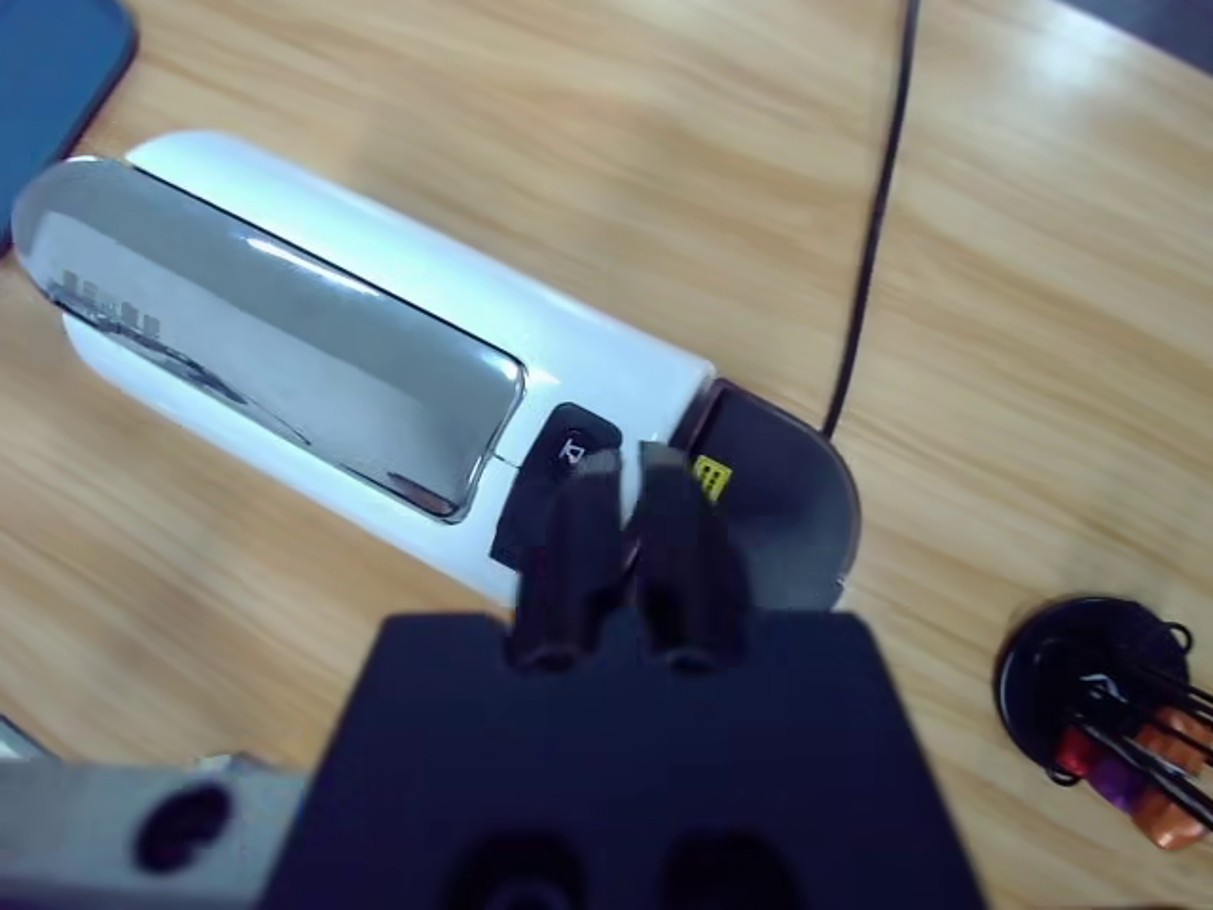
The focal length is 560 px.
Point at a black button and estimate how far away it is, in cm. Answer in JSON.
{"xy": [575, 435], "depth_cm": 14.8}
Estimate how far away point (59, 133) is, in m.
0.412
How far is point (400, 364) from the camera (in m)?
0.150
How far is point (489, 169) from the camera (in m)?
0.375
